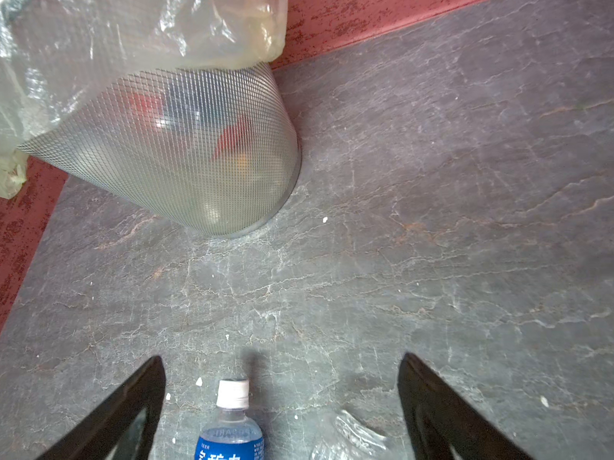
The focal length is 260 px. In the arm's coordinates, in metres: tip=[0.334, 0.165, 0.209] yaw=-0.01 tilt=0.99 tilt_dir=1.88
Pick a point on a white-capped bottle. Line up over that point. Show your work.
White-capped bottle: pixel (230, 439)
Going straight down, the gripper lands at: (361, 361)
Gap right in the picture: about -0.109 m
Gap up in the picture: about -0.056 m
Picture right, in the arm's axes = (cos(yaw), sin(yaw)) = (cos(-0.01), sin(-0.01)) = (1.000, -0.010)
Picture up, in the arm's axes = (-sin(yaw), cos(yaw)) = (0.010, 1.000)
Move = gap right * picture right + gap up * picture up = -0.109 * (1.000, -0.010) + (-0.056) * (0.010, 1.000) = (-0.110, -0.055) m
Target = tip + move = (0.334, 0.165) + (-0.110, -0.055) = (0.224, 0.110) m
Length of the move = sqrt((-0.110)^2 + (-0.055)^2) = 0.123 m
Already lined up (within 0.02 m)? 0.123 >= 0.02, so no
